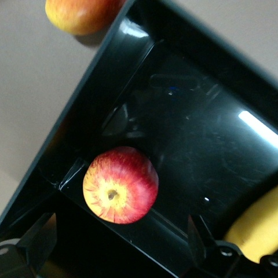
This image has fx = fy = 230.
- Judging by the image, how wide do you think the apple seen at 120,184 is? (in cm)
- Roughly 6.7 cm.
